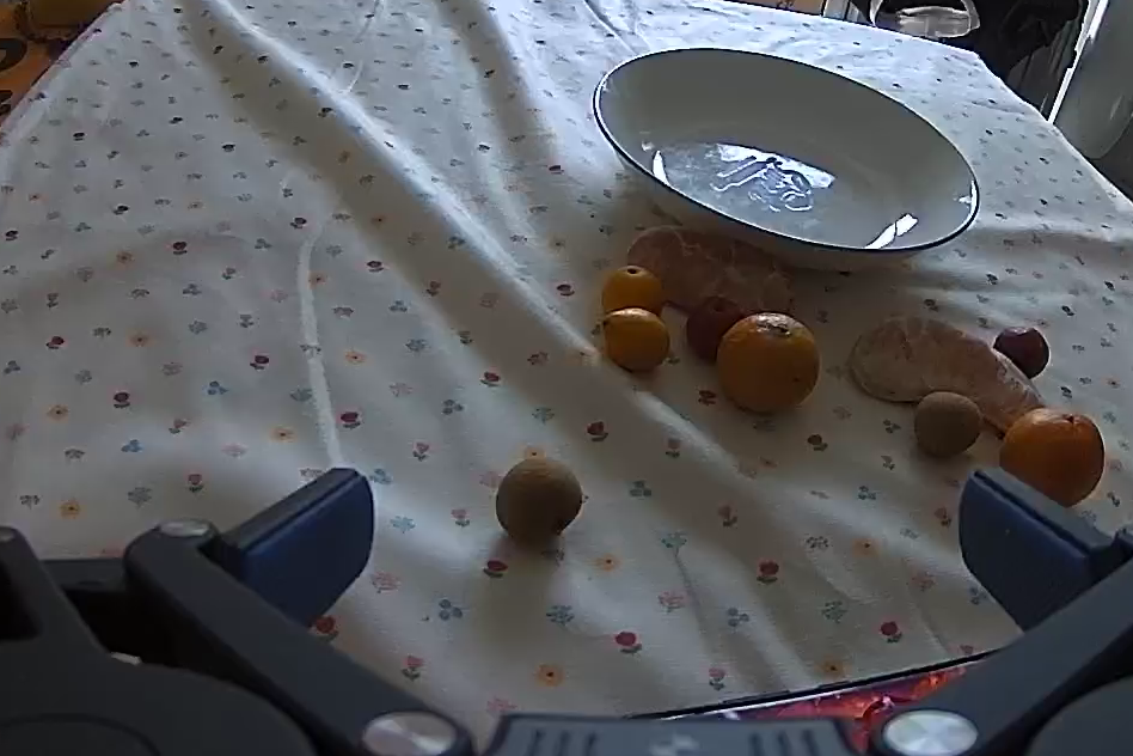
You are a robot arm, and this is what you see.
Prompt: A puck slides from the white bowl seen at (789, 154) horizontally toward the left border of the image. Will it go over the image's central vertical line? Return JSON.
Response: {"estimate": "yes"}

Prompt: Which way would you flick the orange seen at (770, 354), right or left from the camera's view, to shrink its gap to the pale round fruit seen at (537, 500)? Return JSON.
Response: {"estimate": "left"}

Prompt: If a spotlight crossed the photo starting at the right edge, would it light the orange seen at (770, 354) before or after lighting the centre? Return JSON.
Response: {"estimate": "before"}

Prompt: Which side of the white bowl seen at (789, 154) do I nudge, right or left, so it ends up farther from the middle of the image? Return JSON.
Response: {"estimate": "left"}

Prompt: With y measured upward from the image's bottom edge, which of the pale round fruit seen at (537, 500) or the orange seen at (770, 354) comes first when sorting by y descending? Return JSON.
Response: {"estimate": "the orange"}

